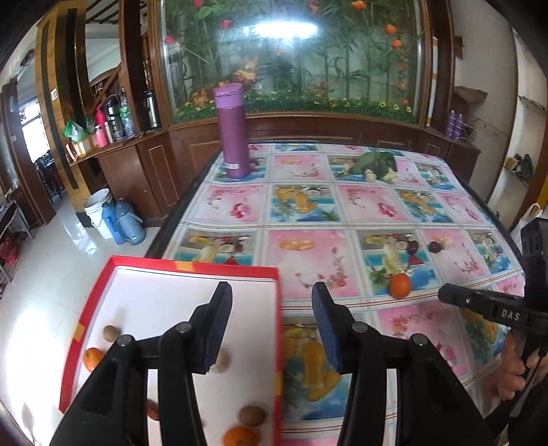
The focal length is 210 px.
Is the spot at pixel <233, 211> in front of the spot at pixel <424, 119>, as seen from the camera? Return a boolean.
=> true
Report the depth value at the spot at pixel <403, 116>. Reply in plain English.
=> The scene depth at the spot at pixel <403, 116> is 109.3 cm.
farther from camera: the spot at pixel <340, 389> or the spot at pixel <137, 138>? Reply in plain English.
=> Of the spot at pixel <340, 389> and the spot at pixel <137, 138>, the one with the larger depth is the spot at pixel <137, 138>.
